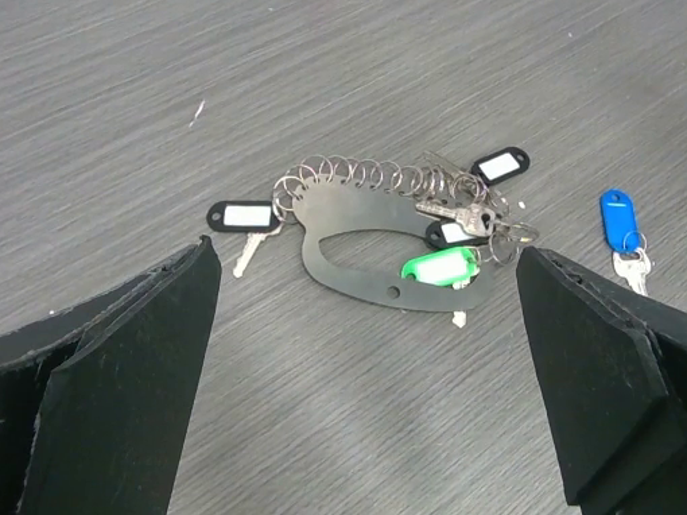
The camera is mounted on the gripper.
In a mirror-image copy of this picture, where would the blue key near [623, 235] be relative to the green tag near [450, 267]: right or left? left
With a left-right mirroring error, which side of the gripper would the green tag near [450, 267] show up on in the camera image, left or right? left
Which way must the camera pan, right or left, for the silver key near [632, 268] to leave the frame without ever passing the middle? left
